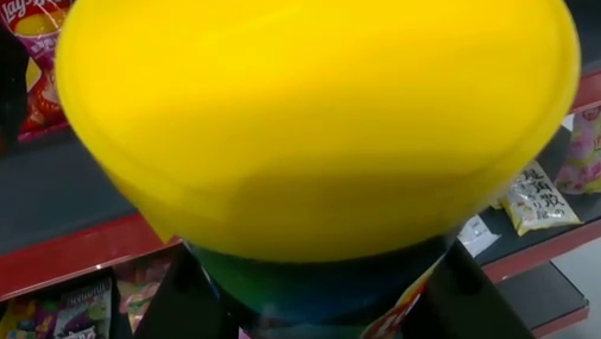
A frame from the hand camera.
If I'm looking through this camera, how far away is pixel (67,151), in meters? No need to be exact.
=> ~0.41 m
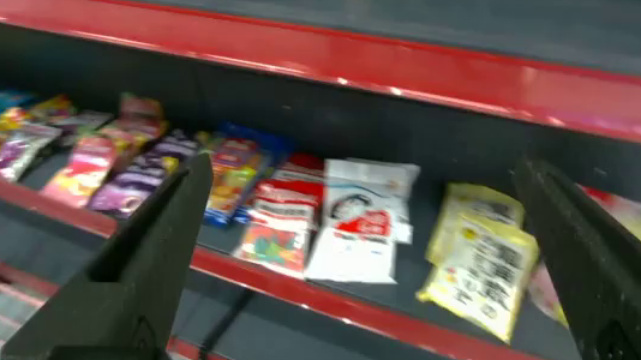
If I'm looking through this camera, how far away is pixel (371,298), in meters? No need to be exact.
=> ~0.59 m
